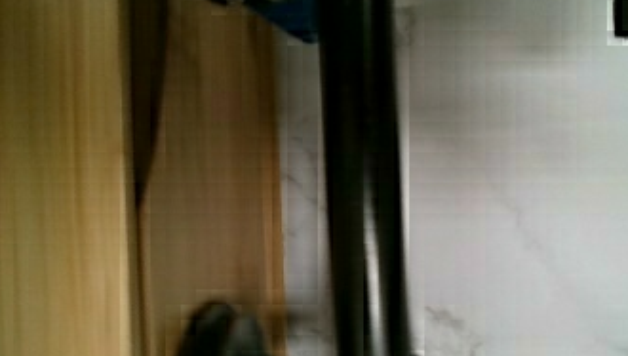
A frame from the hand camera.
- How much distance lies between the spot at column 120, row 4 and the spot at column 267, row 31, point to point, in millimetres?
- 120 mm.
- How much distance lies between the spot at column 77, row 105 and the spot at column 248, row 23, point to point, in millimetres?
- 105 mm.
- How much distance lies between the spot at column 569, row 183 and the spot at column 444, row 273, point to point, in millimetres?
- 61 mm.
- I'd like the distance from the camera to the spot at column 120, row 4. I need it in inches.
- 4.9 in.
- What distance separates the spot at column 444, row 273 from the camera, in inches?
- 9.3 in.
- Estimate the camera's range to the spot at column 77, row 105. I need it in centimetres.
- 12.5 cm.
